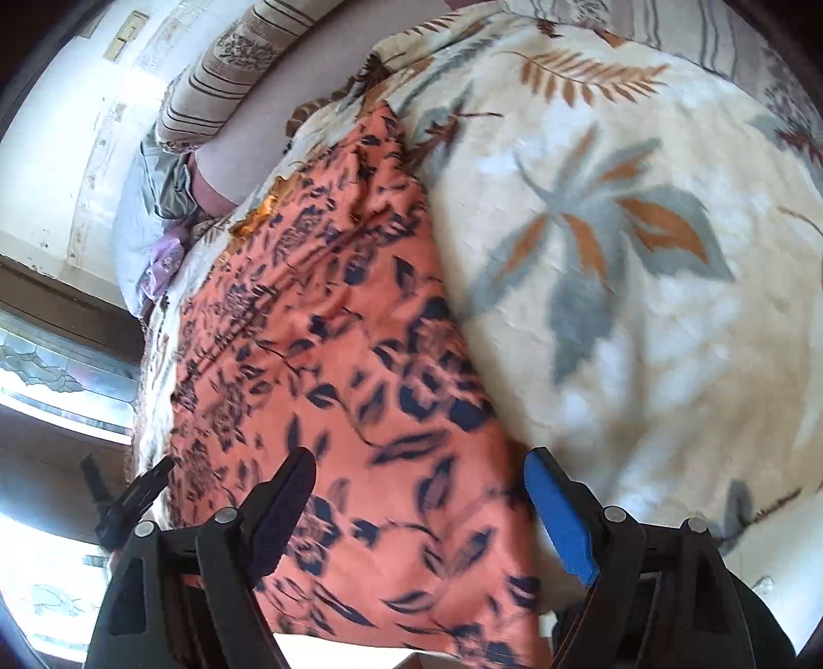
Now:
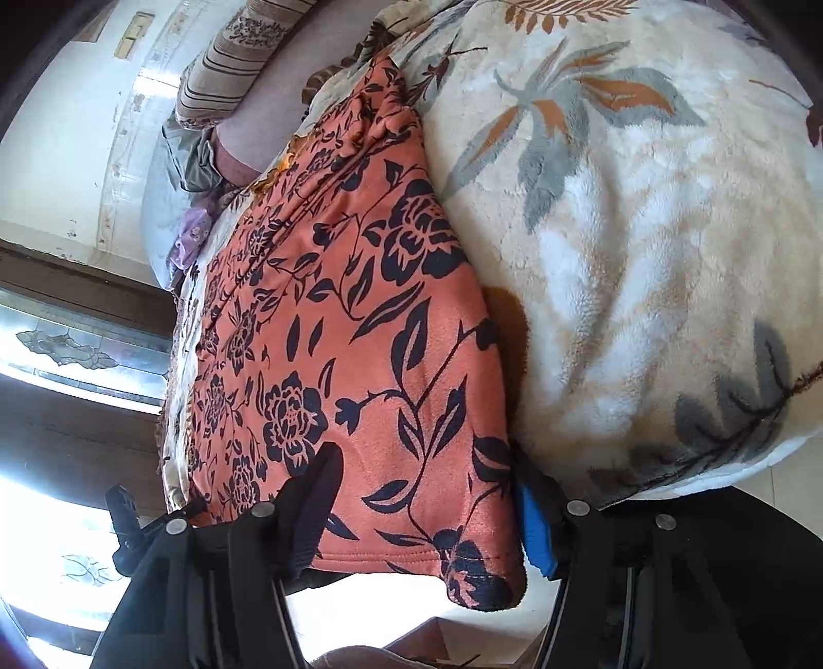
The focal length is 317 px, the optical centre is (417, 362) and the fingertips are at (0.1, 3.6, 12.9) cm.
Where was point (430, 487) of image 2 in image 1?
[451, 598]
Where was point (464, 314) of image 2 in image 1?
[495, 476]
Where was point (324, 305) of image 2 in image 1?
[329, 415]
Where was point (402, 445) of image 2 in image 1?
[425, 567]
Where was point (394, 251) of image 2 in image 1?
[412, 384]
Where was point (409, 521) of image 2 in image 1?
[429, 619]
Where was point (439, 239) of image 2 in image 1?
[466, 387]
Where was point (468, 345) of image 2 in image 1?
[499, 504]
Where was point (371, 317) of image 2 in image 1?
[387, 448]
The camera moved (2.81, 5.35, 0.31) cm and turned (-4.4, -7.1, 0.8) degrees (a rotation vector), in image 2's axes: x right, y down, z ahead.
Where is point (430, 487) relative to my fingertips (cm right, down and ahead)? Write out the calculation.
Same point in image 1: (451, 598)
Lens distortion: too large to triangulate
Estimated depth ≈ 12.2 cm
Right of the camera ≈ 0.6 cm
Down from the camera ≈ 5.1 cm
From the fingertips = (right, down, depth) - fingertips = (0.6, 5.1, 12.2) - (0.1, 3.6, 12.9) = (0.5, 1.5, -0.7) cm
Between the fingers? maybe
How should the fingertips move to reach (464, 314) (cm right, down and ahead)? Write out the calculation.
Same point in image 1: (495, 476)
Lens distortion: small
With the camera's turn undone = (495, 476) rotated by (4.4, 7.1, -0.8) degrees = (537, 452)
Disparity in y = 452 - 314 = 138 px
Pixels from centre = 452 - 362 = 90 px
Depth = (focal length * move down - pixels from centre * move ahead) / disparity = (317 * 5.35 - 90 * 0.31) / 138 = (1695.95 - 27.9) / 138 = 1668.05 / 138 = 12.1 cm
Right of the camera = (x - centre x) * depth / focal length = (464 - 417) * 12.1 / 317 = 1.8 cm
Down from the camera = (y - centre y) * depth / focal length = (314 - 362) * 12.1 / 317 = -1.8 cm
From the fingertips = (right, down, depth) - fingertips = (1.8, -1.8, 12.1) - (0.1, 3.6, 12.9) = (1.7, -5.4, -0.8) cm
Between the fingers? no
